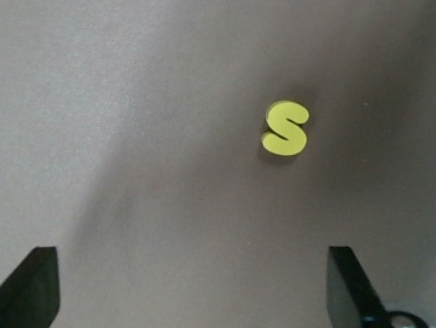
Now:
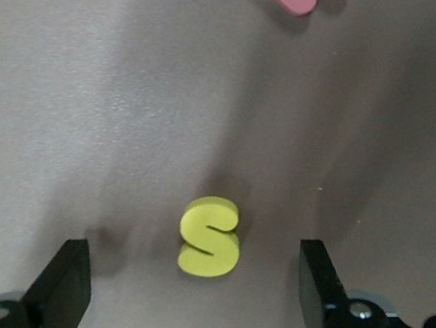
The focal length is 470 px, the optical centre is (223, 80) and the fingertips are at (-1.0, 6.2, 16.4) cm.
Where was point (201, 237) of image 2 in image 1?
[281, 126]
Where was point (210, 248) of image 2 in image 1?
[287, 135]
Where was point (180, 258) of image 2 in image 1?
[264, 140]
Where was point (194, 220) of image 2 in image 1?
[278, 114]
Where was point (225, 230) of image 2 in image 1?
[299, 123]
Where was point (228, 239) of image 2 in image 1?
[300, 129]
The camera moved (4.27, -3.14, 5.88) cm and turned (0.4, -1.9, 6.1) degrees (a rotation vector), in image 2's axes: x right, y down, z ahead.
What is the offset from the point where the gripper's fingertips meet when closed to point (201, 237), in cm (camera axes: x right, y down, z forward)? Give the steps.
Match in image 1: (281, 126)
Lens distortion: small
With the camera's turn undone = (281, 126) rotated by (-0.4, 1.9, -6.1) degrees = (302, 122)
Shift in y = 122 - 237 = -115 px
Pixels from centre = 122 - 80 = 42 px
Depth = (focal length * move down - pixels from centre * move ahead) / shift = (470 * (-3.14) - 42 * 5.88) / (-115) = (-1475.8 - 246.96) / (-115) = -1722.76 / (-115) = 15.0 cm
Right of the camera = (x - centre x) * depth / focal length = (201 - 223) * 15.0 / 470 = -0.7 cm
Down from the camera = (y - centre y) * depth / focal length = (237 - 80) * 15.0 / 470 = 5.0 cm
Offset = (right, down, depth) - fingertips = (-0.7, 5.0, 15.0) - (-1.0, 6.2, 16.4) = (0.3, -1.2, -1.4) cm
Would closing now pinch that exact spot? maybe
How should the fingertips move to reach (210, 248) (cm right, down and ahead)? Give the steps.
Match in image 1: (287, 135)
Lens distortion: small
With the camera's turn undone = (287, 135) rotated by (-0.4, 1.9, -6.1) degrees = (309, 131)
Shift in y = 131 - 248 = -117 px
Pixels from centre = 131 - 80 = 51 px
Depth = (focal length * move down - pixels from centre * move ahead) / shift = (470 * (-3.14) - 51 * 5.88) / (-117) = (-1475.8 - 299.88) / (-117) = -1775.68 / (-117) = 15.2 cm
Right of the camera = (x - centre x) * depth / focal length = (210 - 223) * 15.2 / 470 = -0.4 cm
Down from the camera = (y - centre y) * depth / focal length = (248 - 80) * 15.2 / 470 = 5.4 cm
Offset = (right, down, depth) - fingertips = (-0.4, 5.4, 15.2) - (-1.0, 6.2, 16.4) = (0.6, -0.8, -1.2) cm
Would closing now pinch that exact spot? yes
